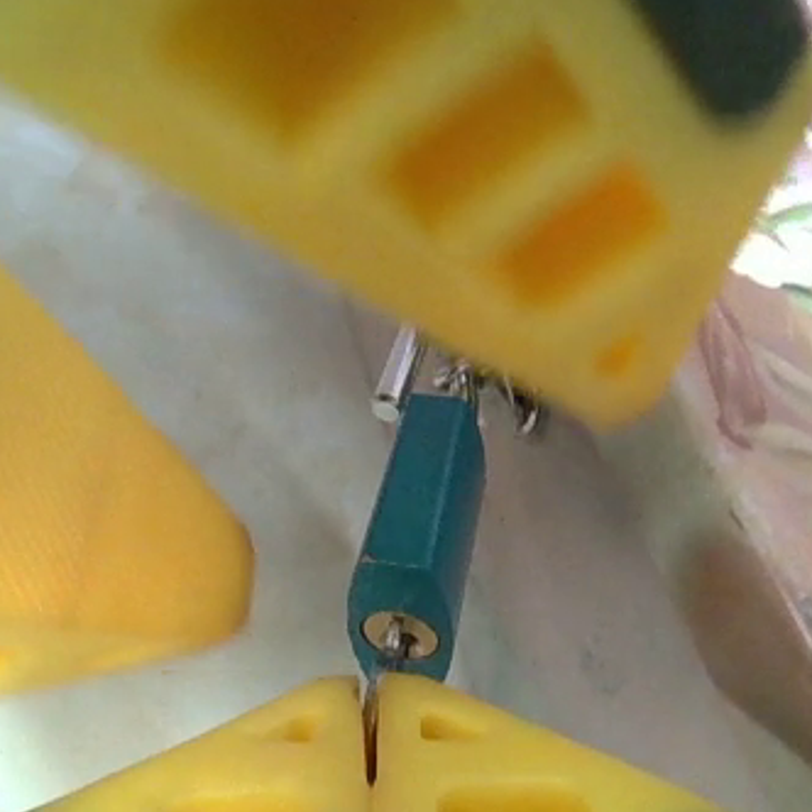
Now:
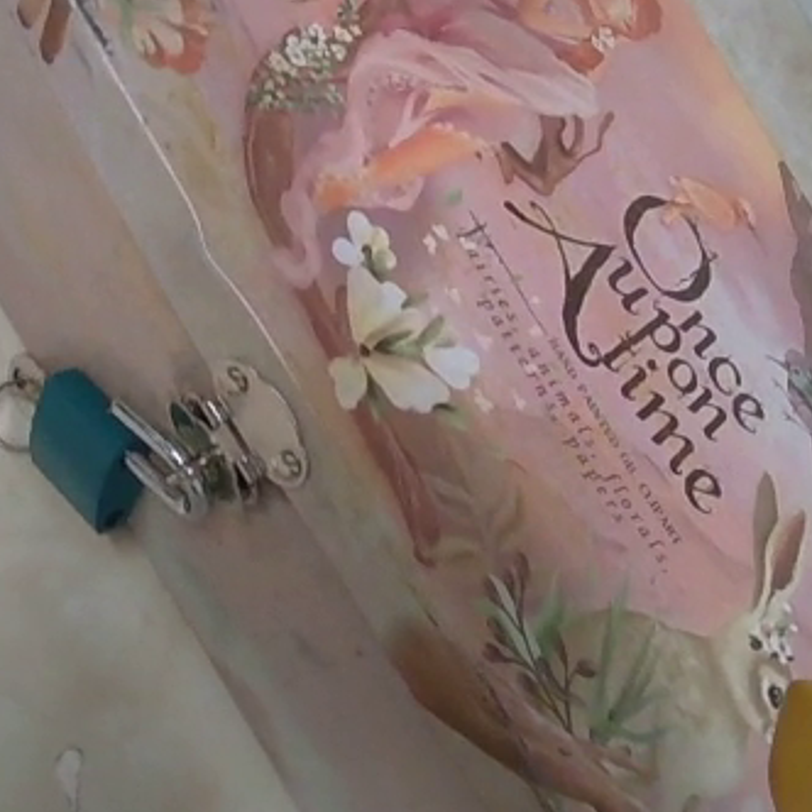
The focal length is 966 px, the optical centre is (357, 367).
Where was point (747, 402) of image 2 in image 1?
out of view
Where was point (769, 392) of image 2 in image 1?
out of view
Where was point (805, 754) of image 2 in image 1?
on the gripper
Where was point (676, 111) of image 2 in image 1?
out of view
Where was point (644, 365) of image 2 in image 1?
out of view
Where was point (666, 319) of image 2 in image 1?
out of view
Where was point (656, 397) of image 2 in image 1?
out of view
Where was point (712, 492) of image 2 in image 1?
out of view
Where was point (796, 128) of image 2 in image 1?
out of view
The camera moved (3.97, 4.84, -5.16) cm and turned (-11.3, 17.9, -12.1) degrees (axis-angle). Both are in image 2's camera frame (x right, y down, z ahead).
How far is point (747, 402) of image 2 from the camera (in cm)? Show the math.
Match in image 1: out of view, so can't triangulate
Estimated depth: about 21.1 cm
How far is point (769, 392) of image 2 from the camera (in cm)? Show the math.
Match in image 1: out of view, so can't triangulate
Estimated depth: about 21.7 cm
